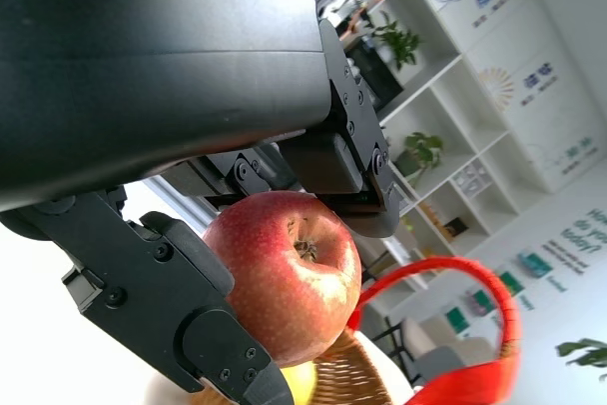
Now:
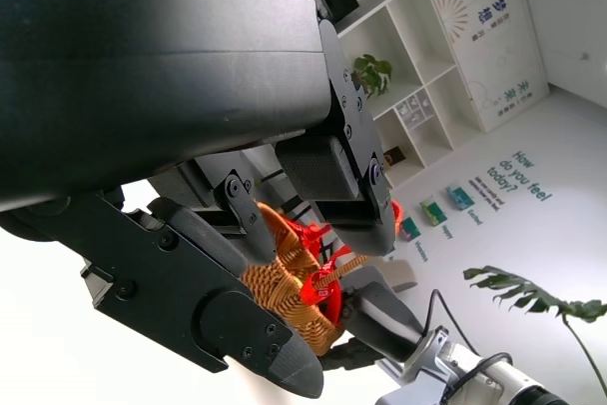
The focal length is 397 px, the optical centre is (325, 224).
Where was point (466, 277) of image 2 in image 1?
[561, 353]
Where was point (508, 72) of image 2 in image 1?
[566, 131]
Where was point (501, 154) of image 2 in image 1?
[574, 214]
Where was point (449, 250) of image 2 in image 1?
[532, 323]
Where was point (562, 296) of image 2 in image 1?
out of view
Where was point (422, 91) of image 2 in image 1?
[477, 160]
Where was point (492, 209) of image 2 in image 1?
[575, 274]
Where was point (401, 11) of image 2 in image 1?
[446, 89]
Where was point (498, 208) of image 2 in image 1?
[582, 272]
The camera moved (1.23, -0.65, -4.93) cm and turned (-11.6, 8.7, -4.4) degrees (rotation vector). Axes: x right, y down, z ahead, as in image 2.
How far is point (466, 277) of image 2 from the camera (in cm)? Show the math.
In image 1: (561, 353)
Lens distortion: small
With the camera's turn undone = (561, 353) rotated by (11.6, -8.7, 4.4) degrees = (471, 276)
Shift in x = 471 - 466 = 5 px, too small to triangulate
Depth: about 192.7 cm
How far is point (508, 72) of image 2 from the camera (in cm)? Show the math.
In image 1: (566, 131)
Lens distortion: small
With the camera's turn undone = (566, 131) rotated by (11.6, -8.7, 4.4) degrees = (511, 69)
Shift in x = 511 - 508 = 3 px, too small to triangulate
Depth: about 359.0 cm
